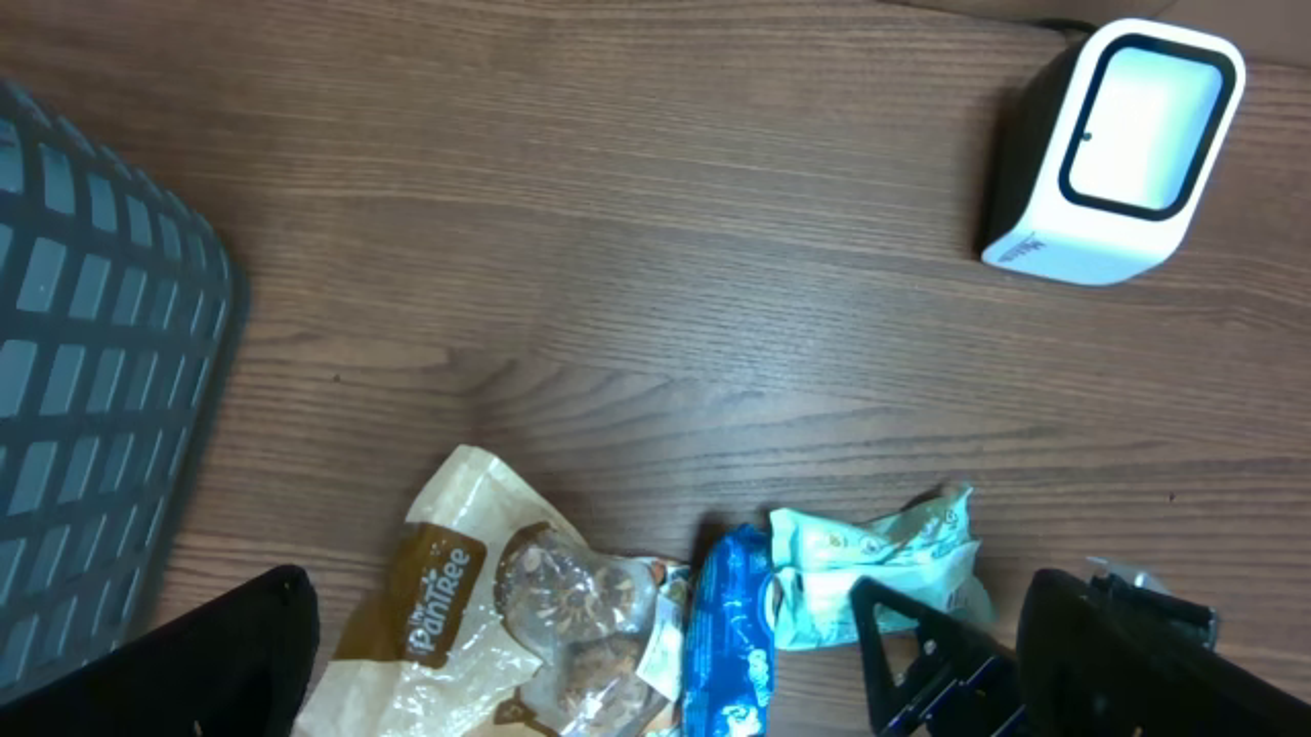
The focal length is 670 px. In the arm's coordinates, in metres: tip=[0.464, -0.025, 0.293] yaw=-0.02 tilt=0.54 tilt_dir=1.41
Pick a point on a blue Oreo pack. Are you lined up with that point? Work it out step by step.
Blue Oreo pack: at (730, 633)
Spot straight below the gripper: (614, 466)
Gap right in the picture ≈ 0.062 m
Gap up in the picture ≈ -0.084 m
Picture right, in the arm's axes = (cos(yaw), sin(yaw)) = (cos(-0.02), sin(-0.02)) = (1.000, -0.020)
Picture up, in the arm's axes = (-sin(yaw), cos(yaw)) = (0.020, 1.000)
Move = gap right × picture right + gap up × picture up = 0.062 × (1.000, -0.020) + (-0.084) × (0.020, 1.000) = (0.060, -0.085) m
New position = tip + move = (0.464, -0.025) + (0.060, -0.085) = (0.524, -0.110) m
Length of the move = √(0.060² + (-0.085)²) = 0.104 m
Lined up (within 0.02 m)? 0.104 ≥ 0.02, so no
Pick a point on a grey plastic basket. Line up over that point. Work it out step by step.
Grey plastic basket: at (119, 277)
Spot straight below the gripper: (614, 466)
Gap right in the picture ≈ -0.205 m
Gap up in the picture ≈ 0.082 m
Picture right, in the arm's axes = (cos(yaw), sin(yaw)) = (cos(-0.02), sin(-0.02)) = (1.000, -0.020)
Picture up, in the arm's axes = (-sin(yaw), cos(yaw)) = (0.020, 1.000)
Move = gap right × picture right + gap up × picture up = -0.205 × (1.000, -0.020) + 0.082 × (0.020, 1.000) = (-0.203, 0.086) m
New position = tip + move = (0.464, -0.025) + (-0.203, 0.086) = (0.261, 0.061) m
Length of the move = √((-0.203)² + 0.086²) = 0.220 m
Lined up before the move (within 0.02 m)? 0.220 ≥ 0.02, so no
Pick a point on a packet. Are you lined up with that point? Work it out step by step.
Packet: at (912, 549)
Spot straight below the gripper: (614, 466)
Gap right in the picture ≈ 0.161 m
Gap up in the picture ≈ -0.040 m
Picture right, in the arm's axes = (cos(yaw), sin(yaw)) = (cos(-0.02), sin(-0.02)) = (1.000, -0.020)
Picture up, in the arm's axes = (-sin(yaw), cos(yaw)) = (0.020, 1.000)
Move = gap right × picture right + gap up × picture up = 0.161 × (1.000, -0.020) + (-0.040) × (0.020, 1.000) = (0.160, -0.043) m
New position = tip + move = (0.464, -0.025) + (0.160, -0.043) = (0.624, -0.068) m
Length of the move = √(0.160² + (-0.043)²) = 0.166 m
Lined up (within 0.02 m)? 0.166 ≥ 0.02, so no
